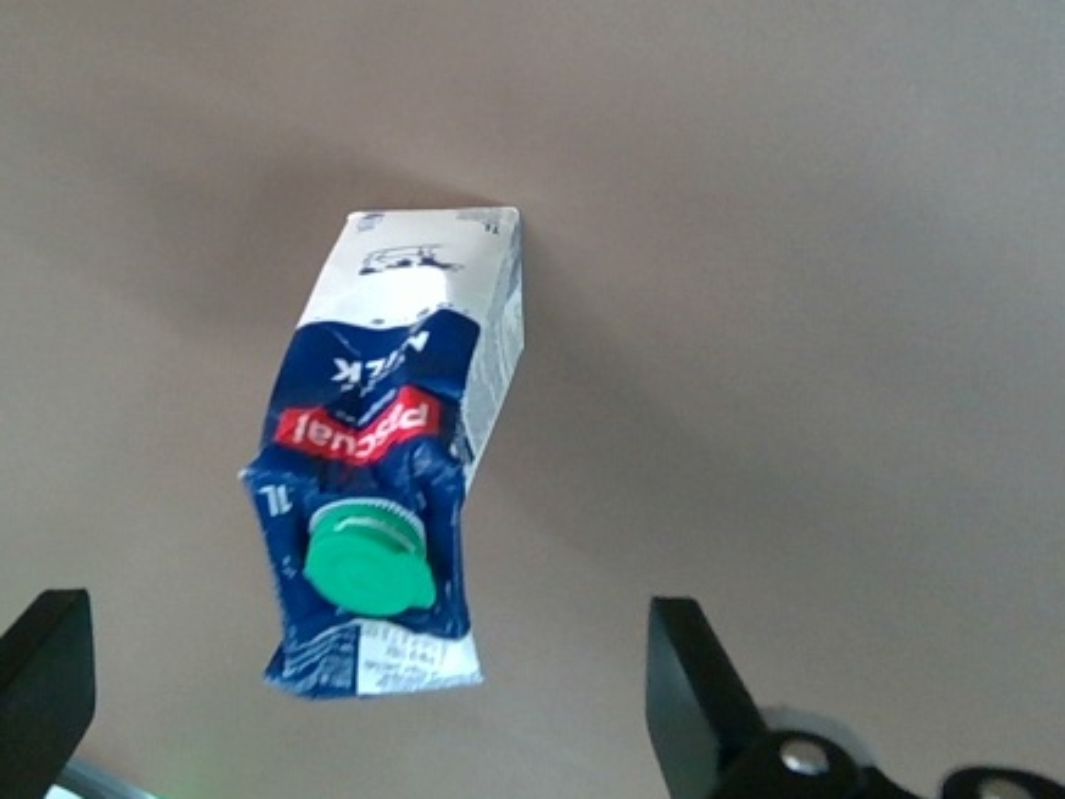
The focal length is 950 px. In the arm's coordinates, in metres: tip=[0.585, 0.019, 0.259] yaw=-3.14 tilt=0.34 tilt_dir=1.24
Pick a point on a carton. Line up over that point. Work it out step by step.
Carton: pixel (386, 468)
Where the gripper would land: (477, 164)
Gap right in the picture ≈ -0.013 m
Gap up in the picture ≈ -0.029 m
Picture right, in the arm's axes = (cos(yaw), sin(yaw)) = (cos(-3.14), sin(-3.14)) = (-1.000, -0.002)
Picture up, in the arm's axes = (-sin(yaw), cos(yaw)) = (0.002, -1.000)
Move = gap right × picture right + gap up × picture up = -0.013 × (-1.000, -0.002) + (-0.029) × (0.002, -1.000) = (0.013, 0.029) m
Target = tip + move = (0.585, 0.019) + (0.013, 0.029) = (0.598, 0.048) m
Length of the move = √(0.013² + 0.029²) = 0.032 m
Lined up before moving (within 0.02 m)? 0.032 ≥ 0.02, so no
